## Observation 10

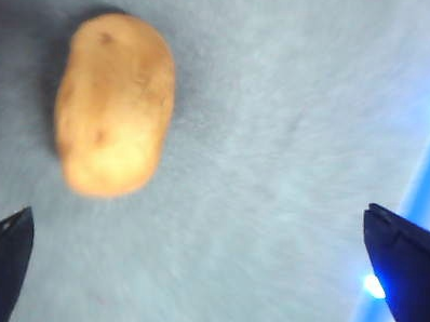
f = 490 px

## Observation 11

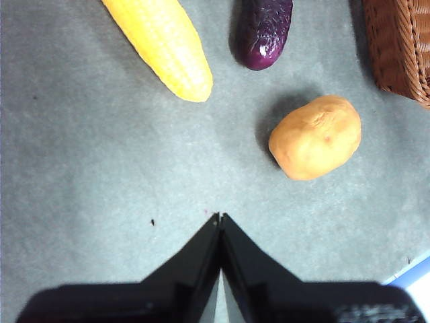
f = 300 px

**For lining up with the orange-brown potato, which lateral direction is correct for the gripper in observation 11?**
right

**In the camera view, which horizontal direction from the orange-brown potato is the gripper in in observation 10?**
right

